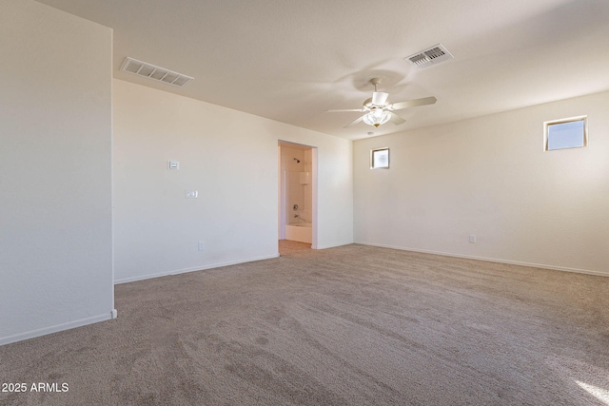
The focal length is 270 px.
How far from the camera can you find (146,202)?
3.59m

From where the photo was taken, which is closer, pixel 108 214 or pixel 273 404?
pixel 273 404

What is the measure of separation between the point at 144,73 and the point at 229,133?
4.78ft

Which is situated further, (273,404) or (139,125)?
(139,125)

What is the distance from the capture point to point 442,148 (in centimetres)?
534

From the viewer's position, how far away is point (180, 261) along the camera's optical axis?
3.89 meters

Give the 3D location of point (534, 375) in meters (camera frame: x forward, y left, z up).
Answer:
(1.63, -1.39, -1.04)

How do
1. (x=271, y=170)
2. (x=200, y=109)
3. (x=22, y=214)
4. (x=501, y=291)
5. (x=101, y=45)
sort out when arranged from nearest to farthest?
(x=22, y=214) → (x=101, y=45) → (x=501, y=291) → (x=200, y=109) → (x=271, y=170)

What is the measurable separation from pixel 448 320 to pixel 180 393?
7.08 feet

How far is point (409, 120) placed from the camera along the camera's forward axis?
5.02 meters

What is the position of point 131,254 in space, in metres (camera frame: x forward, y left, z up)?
(3.47, 2.23, -0.66)

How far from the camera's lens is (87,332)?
2.14 meters

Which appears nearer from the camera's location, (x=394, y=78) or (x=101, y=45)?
(x=101, y=45)

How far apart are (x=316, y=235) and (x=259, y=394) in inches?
181

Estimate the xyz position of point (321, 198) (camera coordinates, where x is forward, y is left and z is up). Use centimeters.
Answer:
(606, -38, 11)

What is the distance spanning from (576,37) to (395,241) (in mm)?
4331

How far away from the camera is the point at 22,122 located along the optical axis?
79.8 inches

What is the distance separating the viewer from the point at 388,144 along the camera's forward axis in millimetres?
6141

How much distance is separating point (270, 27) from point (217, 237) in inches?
120

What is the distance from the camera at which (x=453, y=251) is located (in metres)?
5.19

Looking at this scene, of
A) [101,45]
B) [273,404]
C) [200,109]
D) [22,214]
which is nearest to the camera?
[273,404]

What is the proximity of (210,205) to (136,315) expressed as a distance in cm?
201

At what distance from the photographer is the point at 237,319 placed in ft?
7.80
